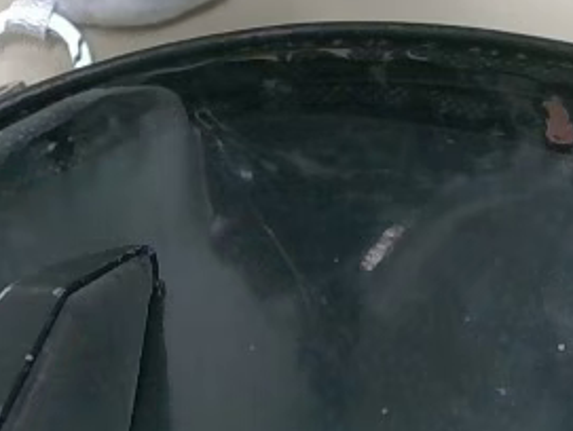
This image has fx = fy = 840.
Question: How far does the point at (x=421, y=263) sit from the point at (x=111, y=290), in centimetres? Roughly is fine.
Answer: Roughly 4 centimetres.

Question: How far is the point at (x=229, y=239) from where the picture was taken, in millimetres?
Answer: It's roughly 114 millimetres from the lens.

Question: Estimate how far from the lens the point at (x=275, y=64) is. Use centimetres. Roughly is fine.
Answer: I'd say 12 centimetres.

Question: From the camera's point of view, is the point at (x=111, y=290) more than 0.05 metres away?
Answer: yes

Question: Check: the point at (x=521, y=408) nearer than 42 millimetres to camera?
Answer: no

